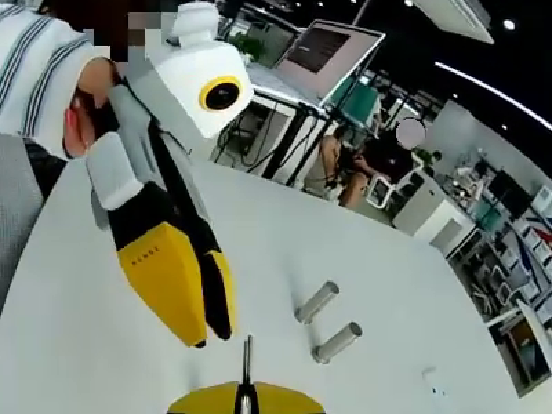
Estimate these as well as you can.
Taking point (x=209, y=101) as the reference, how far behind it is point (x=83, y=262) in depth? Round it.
8 centimeters.
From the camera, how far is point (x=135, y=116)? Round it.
13 centimeters.
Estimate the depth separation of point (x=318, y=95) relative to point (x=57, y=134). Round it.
49 centimeters.
